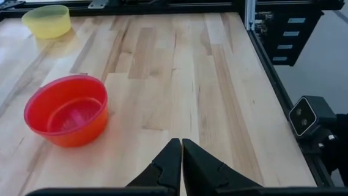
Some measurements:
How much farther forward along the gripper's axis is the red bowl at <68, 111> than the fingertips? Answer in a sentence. The approach-axis offset between the TCP and the red bowl at <68, 111> is 24.6 cm.
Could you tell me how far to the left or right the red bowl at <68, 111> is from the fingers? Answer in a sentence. The off-center distance of the red bowl at <68, 111> from the gripper centerline is 18.5 cm to the left.
